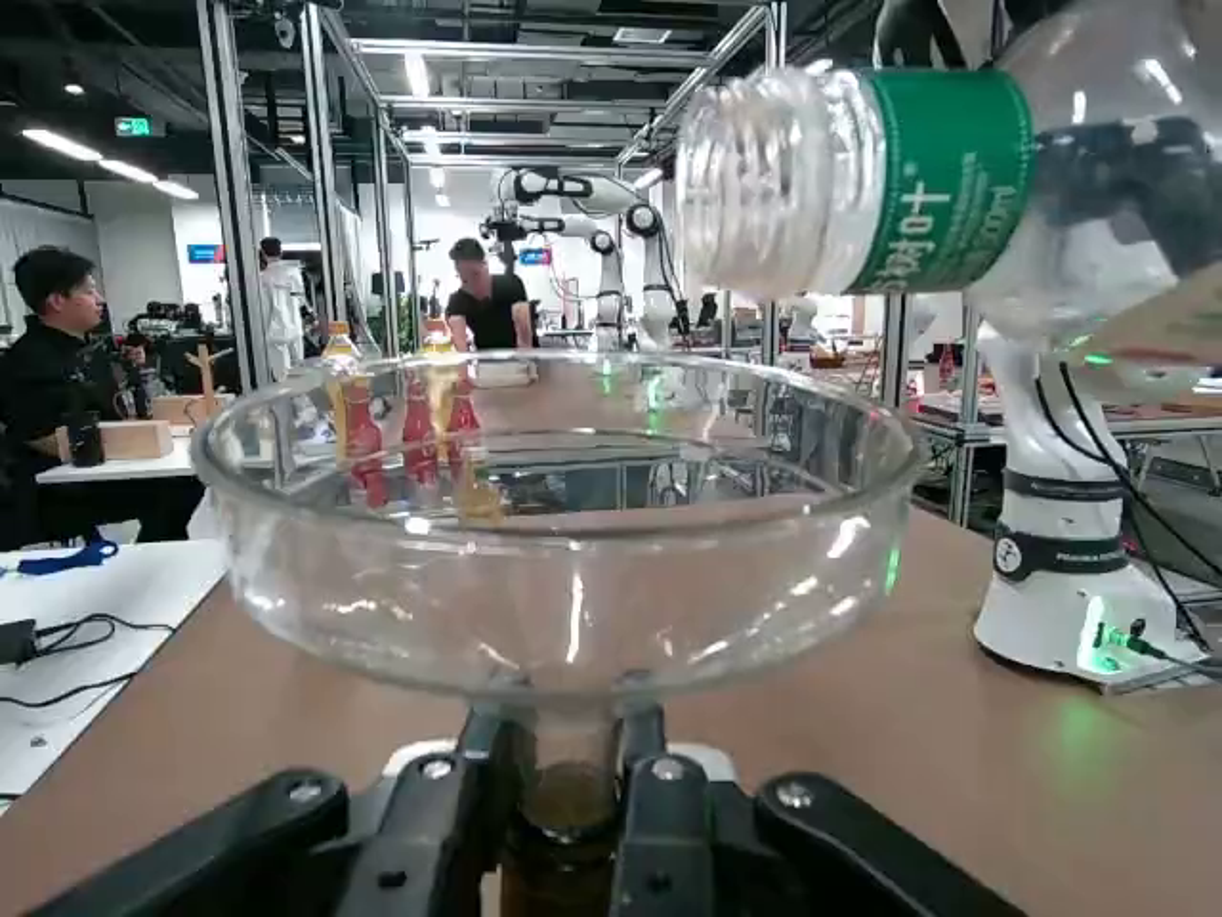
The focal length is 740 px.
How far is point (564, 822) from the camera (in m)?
0.136
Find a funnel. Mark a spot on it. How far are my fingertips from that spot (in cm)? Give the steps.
Where the fingertips would meet: pixel (575, 709), depth ≈ 15.6 cm
Funnel: pixel (558, 535), depth ≈ 9.9 cm
Ahead = object depth − fingertip depth = 9.9 − 15.6 = -5.7 cm
Right of the fingertips ≈ 0.1 cm
Down from the fingertips ≈ -4.2 cm
Straight-line distance = √(ahead² + right² + down²) = √((-5.7)² + 0.1² + (-4.2)²) = 7.1 cm
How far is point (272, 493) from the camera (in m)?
0.105
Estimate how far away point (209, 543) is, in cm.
126.5
